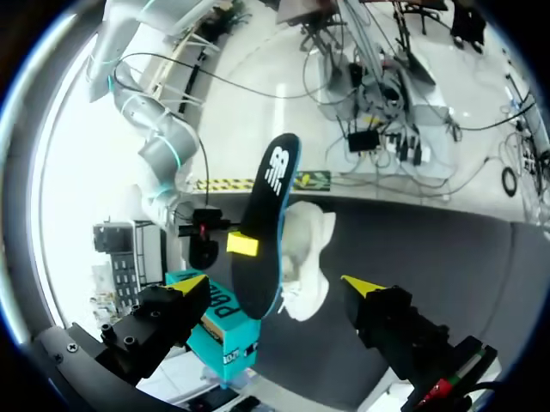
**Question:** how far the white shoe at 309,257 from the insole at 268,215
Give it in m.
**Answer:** ~0.16 meters.

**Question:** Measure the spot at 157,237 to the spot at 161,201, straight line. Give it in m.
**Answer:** ~2.96 meters.

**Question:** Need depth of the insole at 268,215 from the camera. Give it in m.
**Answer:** ~0.22 meters.

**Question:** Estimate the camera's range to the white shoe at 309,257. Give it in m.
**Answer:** ~0.34 meters.

